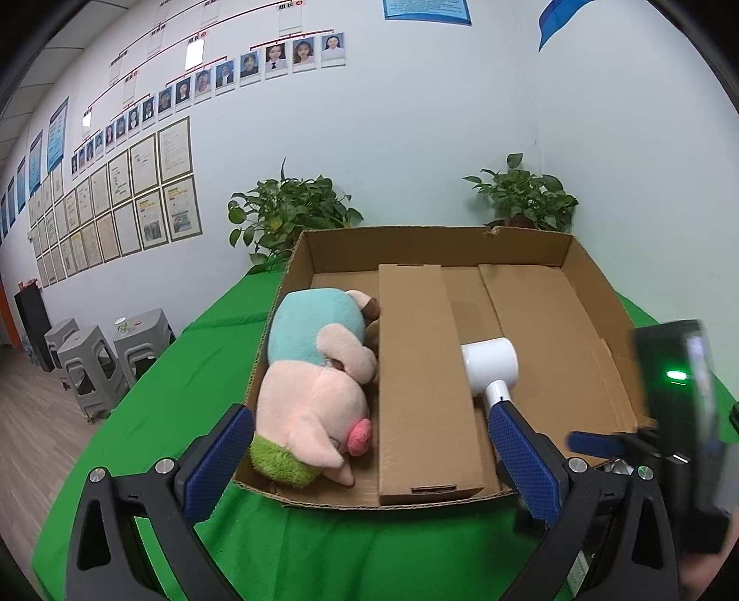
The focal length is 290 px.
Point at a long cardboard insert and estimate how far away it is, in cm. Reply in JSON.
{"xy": [420, 379], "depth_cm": 23.9}
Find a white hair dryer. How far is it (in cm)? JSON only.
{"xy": [492, 365], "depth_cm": 25.8}
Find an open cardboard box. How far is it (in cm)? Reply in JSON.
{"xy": [596, 287], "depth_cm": 33.2}
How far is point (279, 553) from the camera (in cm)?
17.5
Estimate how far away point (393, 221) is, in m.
1.171
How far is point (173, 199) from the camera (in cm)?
110.5
